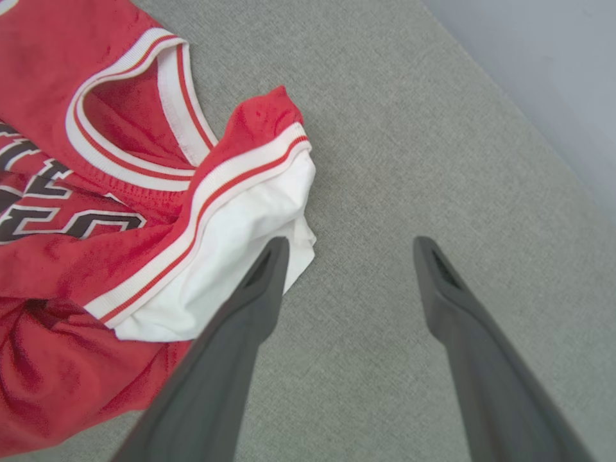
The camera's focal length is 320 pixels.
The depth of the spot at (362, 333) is 218 mm.
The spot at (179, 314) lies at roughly 181 mm from the camera.
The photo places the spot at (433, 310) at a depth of 83 mm.
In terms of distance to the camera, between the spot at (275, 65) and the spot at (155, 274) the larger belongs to the spot at (275, 65).
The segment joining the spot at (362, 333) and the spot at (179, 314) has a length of 118 mm.
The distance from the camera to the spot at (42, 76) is 191 mm.
